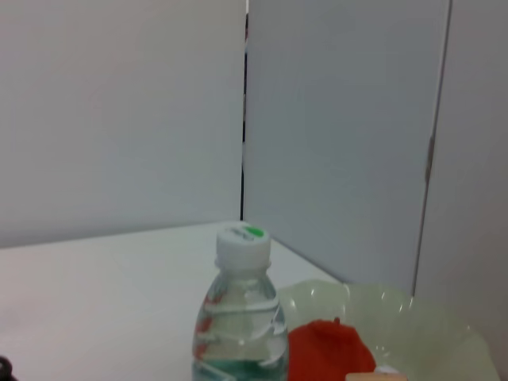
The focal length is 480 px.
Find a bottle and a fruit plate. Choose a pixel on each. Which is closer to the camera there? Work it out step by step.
Bottle: pixel (242, 317), depth ≈ 28.1 cm
Fruit plate: pixel (444, 333), depth ≈ 43.0 cm
Comparison: 28.1 < 43.0
Closer to the camera: bottle
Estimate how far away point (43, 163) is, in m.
0.718
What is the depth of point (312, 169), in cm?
67.4
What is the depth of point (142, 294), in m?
0.576
